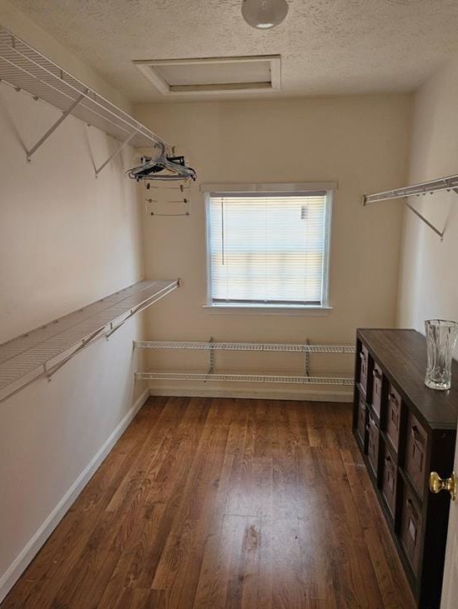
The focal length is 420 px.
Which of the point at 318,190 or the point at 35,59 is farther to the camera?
the point at 318,190

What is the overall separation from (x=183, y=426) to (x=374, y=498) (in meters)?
1.51

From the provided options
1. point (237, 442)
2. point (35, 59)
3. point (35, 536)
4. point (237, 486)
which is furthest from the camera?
point (237, 442)

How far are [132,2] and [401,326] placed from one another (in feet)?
9.12

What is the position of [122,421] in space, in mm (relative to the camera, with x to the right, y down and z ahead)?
(-816, 893, 3207)

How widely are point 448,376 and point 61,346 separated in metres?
1.72

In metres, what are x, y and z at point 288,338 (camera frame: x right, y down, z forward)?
(0.52, 0.30, 3.70)

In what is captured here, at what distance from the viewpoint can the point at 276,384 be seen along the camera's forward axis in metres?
3.79

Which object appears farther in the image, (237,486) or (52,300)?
(237,486)

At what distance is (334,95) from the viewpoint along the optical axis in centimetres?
321

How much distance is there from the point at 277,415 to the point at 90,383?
1.61 metres

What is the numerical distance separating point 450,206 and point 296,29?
1264mm

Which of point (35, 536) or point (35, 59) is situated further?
point (35, 536)

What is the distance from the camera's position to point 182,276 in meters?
3.69

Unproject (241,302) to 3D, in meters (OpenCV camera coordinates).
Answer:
(0.11, -0.02, 3.73)

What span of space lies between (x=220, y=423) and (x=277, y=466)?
73 centimetres

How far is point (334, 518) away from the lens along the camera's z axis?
7.46ft

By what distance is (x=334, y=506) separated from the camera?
93.0 inches

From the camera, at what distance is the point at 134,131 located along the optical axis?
2804 mm

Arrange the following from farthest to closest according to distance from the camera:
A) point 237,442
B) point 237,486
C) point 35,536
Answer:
point 237,442, point 237,486, point 35,536

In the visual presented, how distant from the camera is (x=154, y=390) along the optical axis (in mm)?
3902

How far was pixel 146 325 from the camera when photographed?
380 centimetres

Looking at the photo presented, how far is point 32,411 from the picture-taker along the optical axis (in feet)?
6.48
